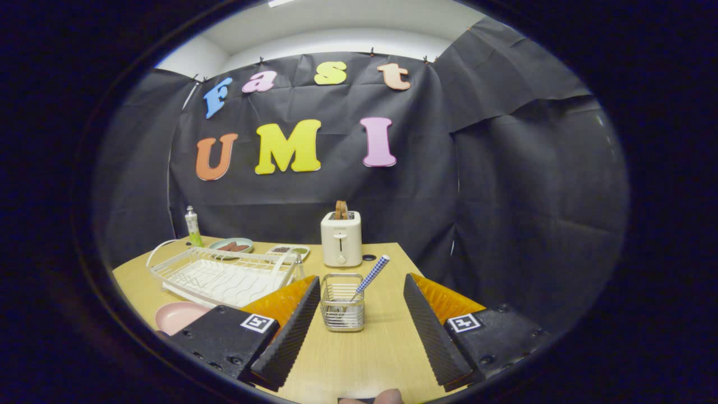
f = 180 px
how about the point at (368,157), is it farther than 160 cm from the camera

no

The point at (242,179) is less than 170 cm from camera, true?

yes

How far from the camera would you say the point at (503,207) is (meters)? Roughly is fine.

0.54 m

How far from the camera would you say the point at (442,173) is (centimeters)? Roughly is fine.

87 cm

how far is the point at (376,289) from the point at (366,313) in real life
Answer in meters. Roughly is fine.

0.10 m

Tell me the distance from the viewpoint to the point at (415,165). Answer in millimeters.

881 mm

